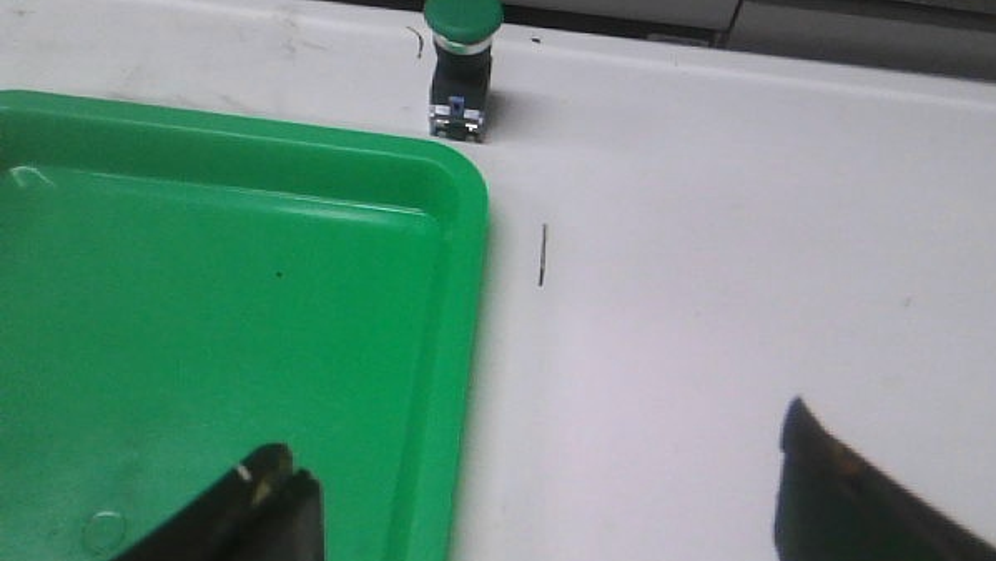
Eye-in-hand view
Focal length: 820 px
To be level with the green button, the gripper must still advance 0.312 m.
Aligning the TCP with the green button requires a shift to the left.
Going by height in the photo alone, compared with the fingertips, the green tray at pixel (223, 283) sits higher.
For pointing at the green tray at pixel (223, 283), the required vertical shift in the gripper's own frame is down.
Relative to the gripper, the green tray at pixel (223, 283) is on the left.
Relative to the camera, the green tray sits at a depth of 0.380 m.
